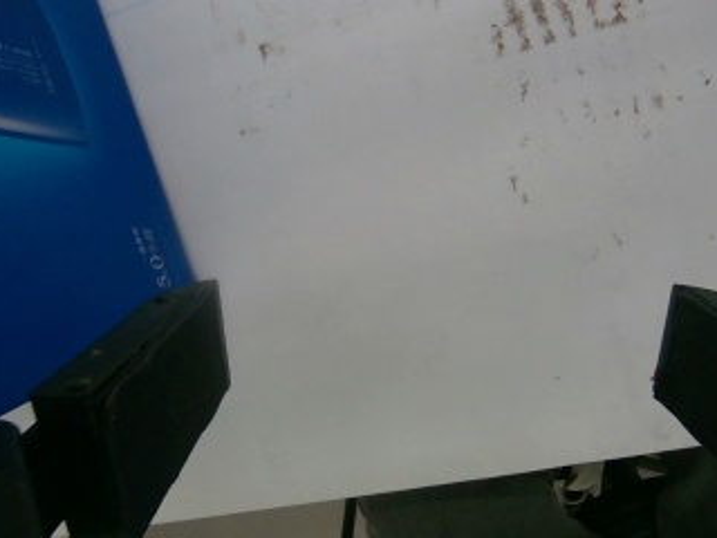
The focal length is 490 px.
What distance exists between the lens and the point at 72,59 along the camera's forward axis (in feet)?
0.760

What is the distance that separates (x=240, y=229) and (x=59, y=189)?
89 mm

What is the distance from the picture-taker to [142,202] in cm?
25.4

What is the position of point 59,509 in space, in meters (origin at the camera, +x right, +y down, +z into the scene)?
(-0.038, 0.031, 0.064)

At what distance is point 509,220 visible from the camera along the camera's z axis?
24.5 cm

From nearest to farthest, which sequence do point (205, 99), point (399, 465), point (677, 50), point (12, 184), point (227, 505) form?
point (12, 184)
point (677, 50)
point (205, 99)
point (399, 465)
point (227, 505)

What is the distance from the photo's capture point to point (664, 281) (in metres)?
0.237

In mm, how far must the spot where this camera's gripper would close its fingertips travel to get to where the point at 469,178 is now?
149

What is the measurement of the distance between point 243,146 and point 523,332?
0.591 feet

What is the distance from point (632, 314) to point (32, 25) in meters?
0.310

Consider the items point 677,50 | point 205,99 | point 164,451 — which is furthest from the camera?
point 205,99

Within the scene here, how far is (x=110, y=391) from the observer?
63 millimetres

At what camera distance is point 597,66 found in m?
0.224

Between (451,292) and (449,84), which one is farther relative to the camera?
(451,292)

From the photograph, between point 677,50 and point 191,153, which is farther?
point 191,153

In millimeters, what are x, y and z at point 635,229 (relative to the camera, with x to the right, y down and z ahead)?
(139, -20, 235)

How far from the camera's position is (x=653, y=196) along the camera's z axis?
230 millimetres

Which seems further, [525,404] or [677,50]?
[525,404]

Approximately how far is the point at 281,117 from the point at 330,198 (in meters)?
0.049

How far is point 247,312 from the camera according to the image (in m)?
0.282

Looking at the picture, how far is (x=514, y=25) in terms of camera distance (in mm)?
227

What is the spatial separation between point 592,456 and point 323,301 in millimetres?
173

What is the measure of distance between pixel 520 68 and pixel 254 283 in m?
0.180

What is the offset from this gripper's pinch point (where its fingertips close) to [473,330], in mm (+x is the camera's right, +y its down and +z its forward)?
(45, 27, 148)

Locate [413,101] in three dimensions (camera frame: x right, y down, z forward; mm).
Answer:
(28, -84, 243)

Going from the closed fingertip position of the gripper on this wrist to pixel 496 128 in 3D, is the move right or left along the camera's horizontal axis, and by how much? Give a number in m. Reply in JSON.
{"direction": "right", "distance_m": 0.051}

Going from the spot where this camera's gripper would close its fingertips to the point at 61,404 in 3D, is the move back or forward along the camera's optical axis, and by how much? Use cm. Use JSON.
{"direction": "back", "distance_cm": 5.1}
